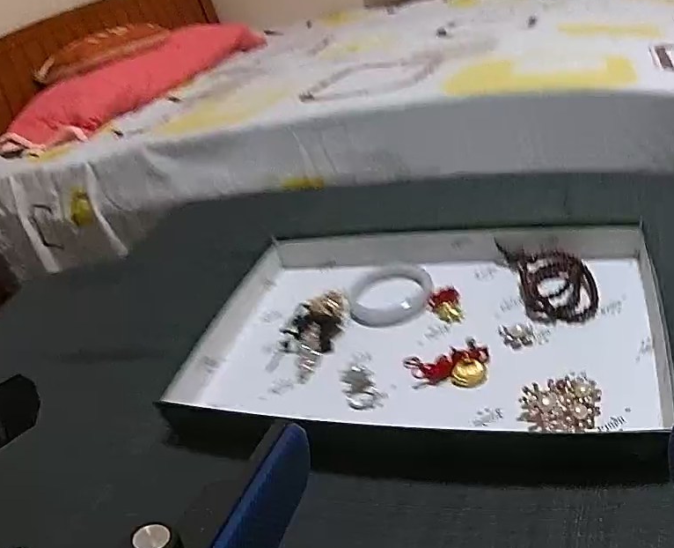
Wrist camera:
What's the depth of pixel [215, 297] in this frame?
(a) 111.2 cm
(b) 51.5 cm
b
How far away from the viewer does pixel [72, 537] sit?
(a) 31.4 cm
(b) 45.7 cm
a
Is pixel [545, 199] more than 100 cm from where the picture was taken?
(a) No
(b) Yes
a
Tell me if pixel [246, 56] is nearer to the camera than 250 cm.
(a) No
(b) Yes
b
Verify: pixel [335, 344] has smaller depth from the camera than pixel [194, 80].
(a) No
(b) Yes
b
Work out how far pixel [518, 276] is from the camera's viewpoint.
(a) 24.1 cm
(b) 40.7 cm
b
